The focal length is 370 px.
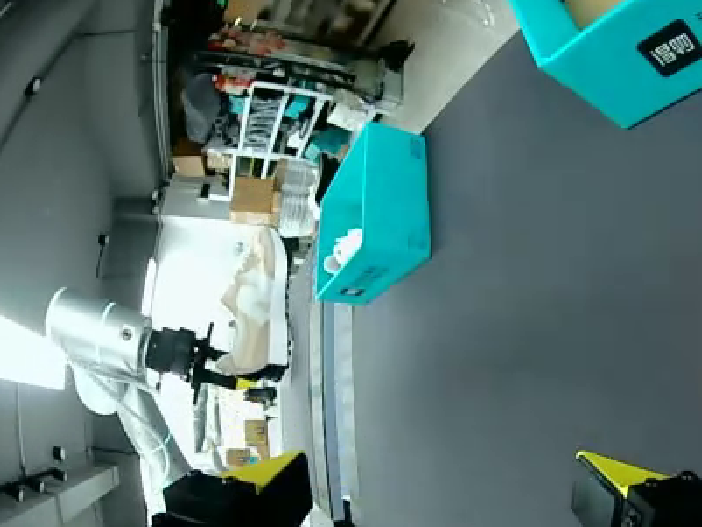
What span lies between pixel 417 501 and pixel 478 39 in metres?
2.67

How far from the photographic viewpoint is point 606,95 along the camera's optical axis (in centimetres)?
26.9

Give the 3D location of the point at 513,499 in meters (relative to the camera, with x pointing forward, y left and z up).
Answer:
(0.374, -0.202, -0.310)

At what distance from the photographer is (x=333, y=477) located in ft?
4.21

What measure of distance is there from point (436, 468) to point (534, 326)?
13.30 inches

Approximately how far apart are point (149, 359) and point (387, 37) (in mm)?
4771

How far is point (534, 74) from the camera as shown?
1.519 feet

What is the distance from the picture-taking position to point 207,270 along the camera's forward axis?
495.0 cm

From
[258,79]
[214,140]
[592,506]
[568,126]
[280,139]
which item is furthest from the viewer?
[280,139]

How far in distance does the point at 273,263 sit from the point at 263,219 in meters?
2.55

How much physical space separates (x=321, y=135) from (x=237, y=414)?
3446 mm

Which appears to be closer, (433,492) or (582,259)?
(582,259)

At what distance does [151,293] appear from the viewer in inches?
181.34

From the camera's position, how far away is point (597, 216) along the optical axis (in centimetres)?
33.5

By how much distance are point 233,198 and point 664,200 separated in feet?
9.90

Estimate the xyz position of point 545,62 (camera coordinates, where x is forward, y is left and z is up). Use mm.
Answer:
(256, -153, 186)

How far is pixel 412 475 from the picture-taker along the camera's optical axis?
25.20 inches

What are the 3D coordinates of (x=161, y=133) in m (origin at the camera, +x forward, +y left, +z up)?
(4.333, 2.646, 1.808)

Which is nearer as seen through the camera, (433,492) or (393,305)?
(433,492)

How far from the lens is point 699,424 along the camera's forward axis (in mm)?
179

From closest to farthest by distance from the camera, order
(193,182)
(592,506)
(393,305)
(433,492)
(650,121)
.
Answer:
(592,506)
(650,121)
(433,492)
(393,305)
(193,182)

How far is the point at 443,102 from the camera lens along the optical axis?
2457 millimetres

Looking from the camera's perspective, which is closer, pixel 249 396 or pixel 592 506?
pixel 592 506
